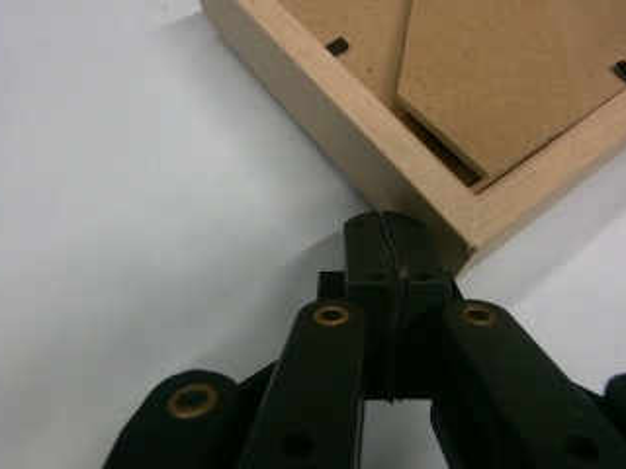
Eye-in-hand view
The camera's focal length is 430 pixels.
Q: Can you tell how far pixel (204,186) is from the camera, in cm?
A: 12.6
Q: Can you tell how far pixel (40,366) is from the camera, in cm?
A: 10.6
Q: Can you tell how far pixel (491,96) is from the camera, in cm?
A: 11.7
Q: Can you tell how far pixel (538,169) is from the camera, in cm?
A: 8.9
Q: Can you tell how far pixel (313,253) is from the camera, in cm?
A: 11.6
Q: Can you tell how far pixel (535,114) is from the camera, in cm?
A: 11.2
